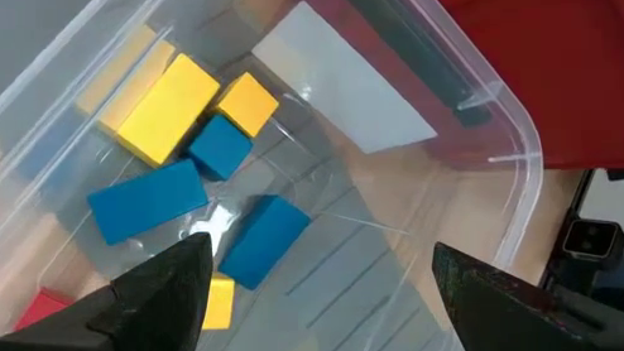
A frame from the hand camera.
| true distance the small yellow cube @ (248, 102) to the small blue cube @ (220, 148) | 1.4 inches |
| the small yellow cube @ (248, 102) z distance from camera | 10.5 inches |
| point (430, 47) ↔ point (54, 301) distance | 9.5 inches |
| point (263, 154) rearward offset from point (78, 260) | 2.5 inches |
